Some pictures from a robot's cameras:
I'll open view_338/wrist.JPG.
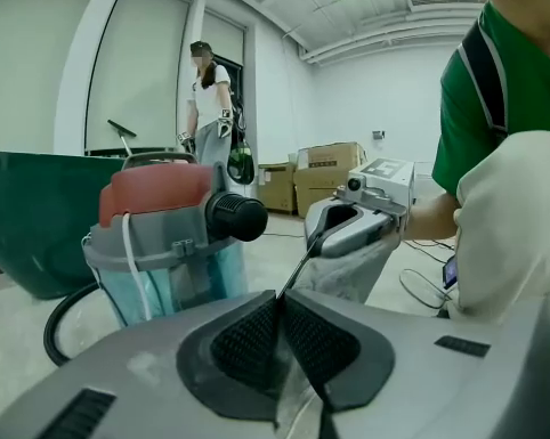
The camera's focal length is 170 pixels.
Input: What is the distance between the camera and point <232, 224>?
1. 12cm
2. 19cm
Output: 2.
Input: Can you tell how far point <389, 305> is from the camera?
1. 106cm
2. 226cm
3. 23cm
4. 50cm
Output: 4.
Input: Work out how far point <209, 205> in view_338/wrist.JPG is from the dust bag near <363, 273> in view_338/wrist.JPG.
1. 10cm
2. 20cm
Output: 2.
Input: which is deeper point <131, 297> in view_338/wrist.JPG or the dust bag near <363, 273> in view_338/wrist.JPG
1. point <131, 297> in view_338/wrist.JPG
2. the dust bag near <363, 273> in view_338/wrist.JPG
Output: 1.
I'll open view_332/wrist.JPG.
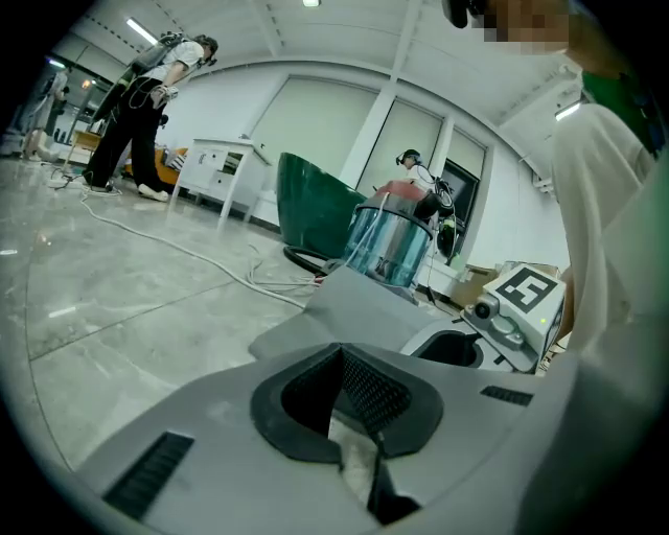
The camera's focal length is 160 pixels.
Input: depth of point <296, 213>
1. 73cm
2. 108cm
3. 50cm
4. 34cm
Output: 2.
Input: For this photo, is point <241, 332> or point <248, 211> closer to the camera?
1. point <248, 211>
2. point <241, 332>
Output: 2.
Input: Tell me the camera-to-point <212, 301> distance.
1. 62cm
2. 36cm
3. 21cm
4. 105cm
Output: 3.
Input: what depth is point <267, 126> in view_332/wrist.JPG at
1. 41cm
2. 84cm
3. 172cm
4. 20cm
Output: 3.
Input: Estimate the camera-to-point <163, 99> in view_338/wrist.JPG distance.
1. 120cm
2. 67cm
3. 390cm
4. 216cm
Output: 1.
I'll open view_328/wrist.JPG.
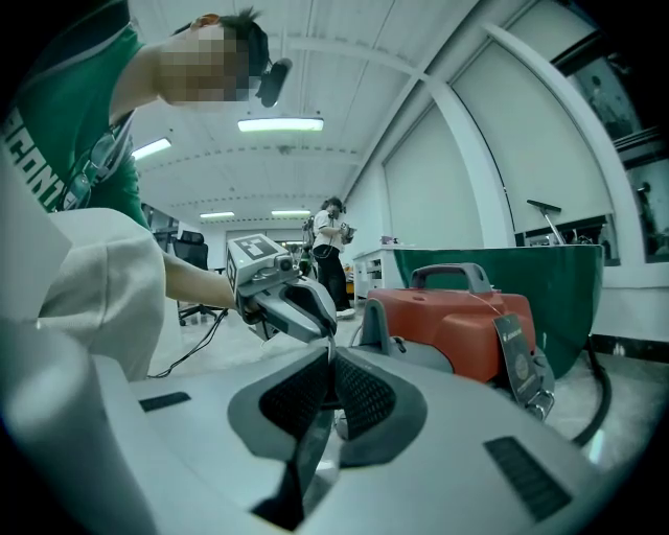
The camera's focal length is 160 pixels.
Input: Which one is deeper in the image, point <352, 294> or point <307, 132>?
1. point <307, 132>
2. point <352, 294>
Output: 2.
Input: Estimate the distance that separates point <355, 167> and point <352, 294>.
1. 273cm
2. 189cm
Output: 1.
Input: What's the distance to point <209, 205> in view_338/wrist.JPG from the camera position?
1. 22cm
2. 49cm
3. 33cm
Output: 1.
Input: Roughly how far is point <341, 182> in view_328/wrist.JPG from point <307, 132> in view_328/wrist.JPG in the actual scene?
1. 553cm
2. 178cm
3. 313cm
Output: 2.
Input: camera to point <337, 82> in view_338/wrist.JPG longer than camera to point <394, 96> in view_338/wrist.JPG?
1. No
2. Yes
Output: 2.
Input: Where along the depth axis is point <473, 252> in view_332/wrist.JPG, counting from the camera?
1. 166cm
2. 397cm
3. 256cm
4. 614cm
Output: 1.
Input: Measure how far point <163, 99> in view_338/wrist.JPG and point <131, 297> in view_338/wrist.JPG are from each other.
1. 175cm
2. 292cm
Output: 1.
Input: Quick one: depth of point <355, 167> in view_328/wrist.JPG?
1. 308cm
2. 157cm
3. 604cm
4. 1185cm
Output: 1.
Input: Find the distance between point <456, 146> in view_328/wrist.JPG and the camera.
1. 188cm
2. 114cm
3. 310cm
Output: 2.
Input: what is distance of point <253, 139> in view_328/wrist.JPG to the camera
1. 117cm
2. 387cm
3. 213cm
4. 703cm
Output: 3.
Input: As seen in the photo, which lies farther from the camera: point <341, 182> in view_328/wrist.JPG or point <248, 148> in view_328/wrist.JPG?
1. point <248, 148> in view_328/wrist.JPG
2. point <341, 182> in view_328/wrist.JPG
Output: 2.
